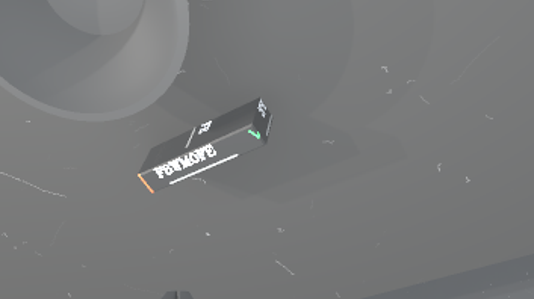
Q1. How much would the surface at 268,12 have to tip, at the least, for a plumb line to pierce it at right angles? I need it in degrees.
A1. 0 deg.

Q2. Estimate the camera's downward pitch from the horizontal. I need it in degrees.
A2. 56 deg.

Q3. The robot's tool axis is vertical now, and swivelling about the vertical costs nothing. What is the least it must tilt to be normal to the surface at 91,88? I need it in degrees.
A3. 54 deg.

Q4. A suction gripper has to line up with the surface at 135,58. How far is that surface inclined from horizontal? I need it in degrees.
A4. 51 deg.

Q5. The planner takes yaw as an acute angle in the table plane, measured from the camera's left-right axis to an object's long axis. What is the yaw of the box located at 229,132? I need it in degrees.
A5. 30 deg.

